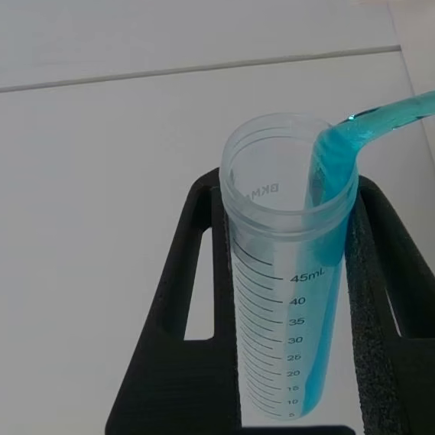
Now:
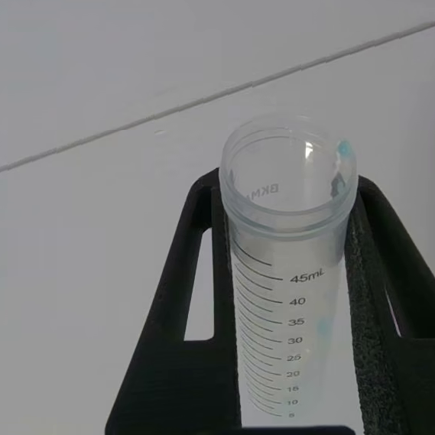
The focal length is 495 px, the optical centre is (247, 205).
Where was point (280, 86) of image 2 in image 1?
[161, 84]
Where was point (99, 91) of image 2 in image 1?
out of view
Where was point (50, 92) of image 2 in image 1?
out of view
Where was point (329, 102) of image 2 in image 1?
[206, 109]
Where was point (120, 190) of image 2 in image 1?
out of view
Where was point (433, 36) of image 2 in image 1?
[312, 68]
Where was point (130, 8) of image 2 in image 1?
out of view
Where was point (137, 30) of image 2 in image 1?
out of view
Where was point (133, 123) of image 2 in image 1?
out of view
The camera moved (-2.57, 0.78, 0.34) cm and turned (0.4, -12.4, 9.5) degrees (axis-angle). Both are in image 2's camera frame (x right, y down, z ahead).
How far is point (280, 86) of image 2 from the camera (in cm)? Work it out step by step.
In image 1: (161, 84)
Lens distortion: small
Without the rotation = (161, 84) rotated by (-0.4, 12.4, -9.5) degrees = (250, 97)
Parallax in x = 250 - 280 = -30 px
Pixels from centre = 250 - 247 = 3 px
Depth = (focal length * move right - pixels from centre * move ahead) / parallax = (495 * (-2.57) - 3 * 0.34) / (-30) = (-1272.15 - 1.02) / (-30) = -1273.17 / (-30) = 42.4 cm
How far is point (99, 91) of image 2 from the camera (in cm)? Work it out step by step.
In image 1: out of view, so can't triangulate
Depth ≈ 46.1 cm
